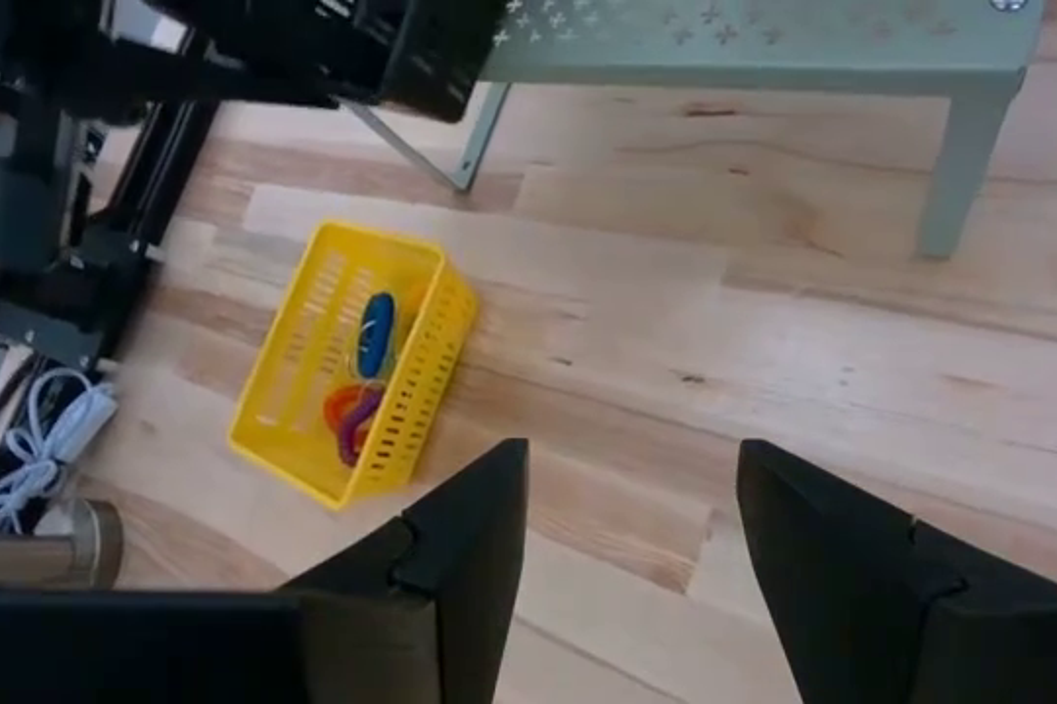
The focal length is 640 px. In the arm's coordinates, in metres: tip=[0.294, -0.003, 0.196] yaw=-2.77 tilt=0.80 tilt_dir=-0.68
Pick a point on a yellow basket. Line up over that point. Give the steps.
Yellow basket: pixel (363, 263)
Going straight down, the gripper lands at: (810, 523)
Error right in the picture ~ -0.259 m
Error up in the picture ~ 0.172 m
Picture right, in the arm's axes = (cos(yaw), sin(yaw)) = (cos(-2.77), sin(-2.77)) = (-0.932, -0.363)
Picture up, in the arm's axes = (-sin(yaw), cos(yaw)) = (0.363, -0.932)
Move = error right * picture right + error up * picture up = -0.259 * (-0.932, -0.363) + 0.172 * (0.363, -0.932) = (0.304, -0.066) m
Target = tip + move = (0.294, -0.003) + (0.304, -0.066) = (0.598, -0.069) m
Length of the move = sqrt(0.304**2 + (-0.066)**2) = 0.311 m
Lined up already (within 0.02 m)? 0.311 >= 0.02, so no
